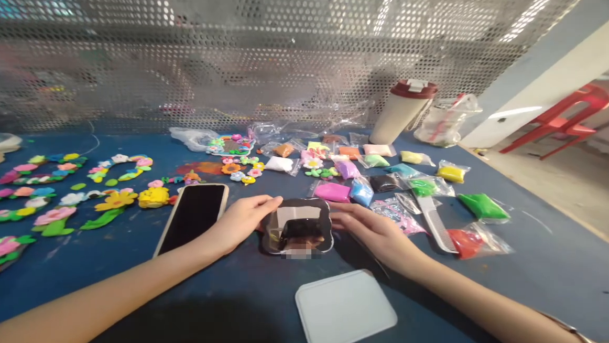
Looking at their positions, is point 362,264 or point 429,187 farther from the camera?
point 429,187

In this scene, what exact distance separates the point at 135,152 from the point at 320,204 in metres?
0.492

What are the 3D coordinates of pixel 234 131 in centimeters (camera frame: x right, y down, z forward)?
(-22.6, -17.0, 52.6)

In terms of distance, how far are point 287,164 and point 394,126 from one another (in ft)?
1.012

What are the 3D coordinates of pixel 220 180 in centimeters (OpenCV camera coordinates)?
(-17.7, 2.4, 34.4)

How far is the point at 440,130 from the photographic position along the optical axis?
495 mm

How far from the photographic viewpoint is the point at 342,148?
46.3 centimetres

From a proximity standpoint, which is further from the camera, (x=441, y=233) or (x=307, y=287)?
(x=441, y=233)

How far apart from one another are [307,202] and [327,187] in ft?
0.292

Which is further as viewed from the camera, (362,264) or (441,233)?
(441,233)

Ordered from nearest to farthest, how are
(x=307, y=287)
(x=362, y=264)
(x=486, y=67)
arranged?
(x=307, y=287) → (x=362, y=264) → (x=486, y=67)

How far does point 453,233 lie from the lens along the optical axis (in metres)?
0.271

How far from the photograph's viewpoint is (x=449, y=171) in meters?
0.392

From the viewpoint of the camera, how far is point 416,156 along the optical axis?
0.431 m

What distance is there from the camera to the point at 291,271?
221mm

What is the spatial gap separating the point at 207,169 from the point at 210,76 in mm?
1362

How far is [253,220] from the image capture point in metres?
0.218

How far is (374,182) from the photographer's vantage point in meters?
0.356

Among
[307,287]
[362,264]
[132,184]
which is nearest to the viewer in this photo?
[307,287]

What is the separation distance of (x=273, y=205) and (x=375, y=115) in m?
0.476

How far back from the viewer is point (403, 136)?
1.822 ft

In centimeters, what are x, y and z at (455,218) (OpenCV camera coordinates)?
(26.8, 11.2, 30.5)

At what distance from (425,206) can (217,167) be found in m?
0.444
